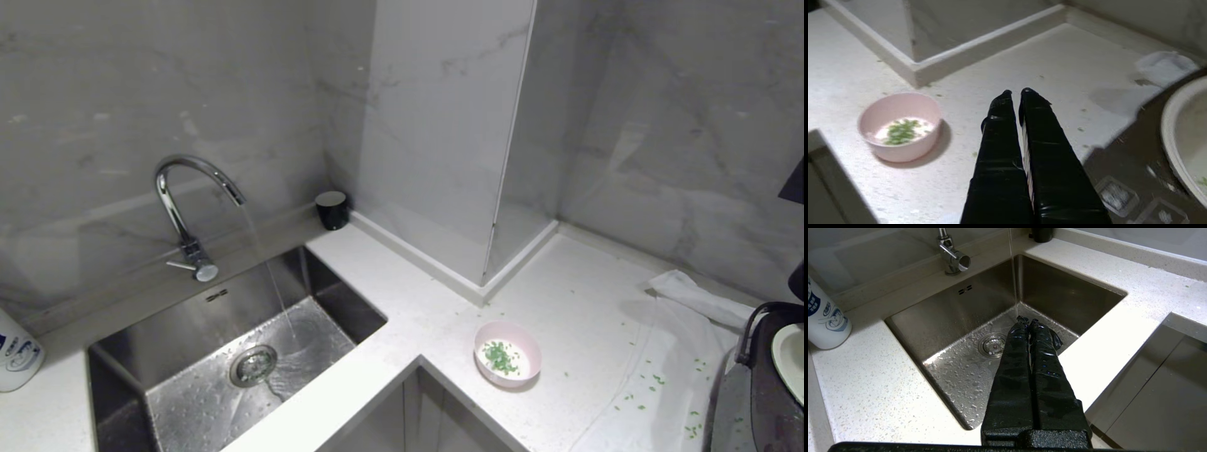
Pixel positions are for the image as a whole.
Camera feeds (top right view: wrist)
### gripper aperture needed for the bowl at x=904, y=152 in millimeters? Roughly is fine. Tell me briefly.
Probably around 119 millimetres.

